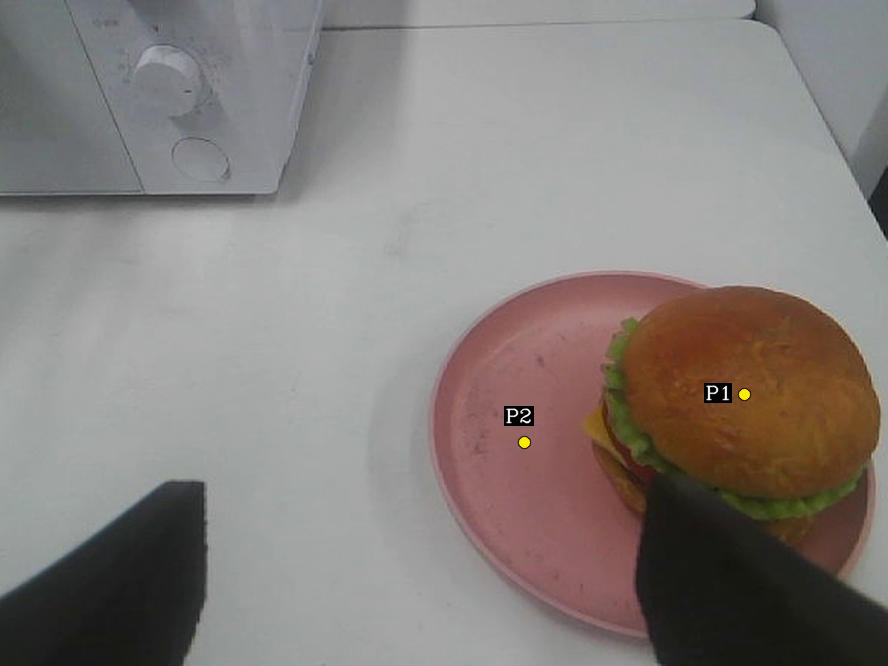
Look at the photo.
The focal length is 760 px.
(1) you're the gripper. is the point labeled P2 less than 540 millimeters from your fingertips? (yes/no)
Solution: Yes.
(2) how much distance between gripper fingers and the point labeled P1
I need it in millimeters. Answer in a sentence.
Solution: I estimate 207 millimeters.
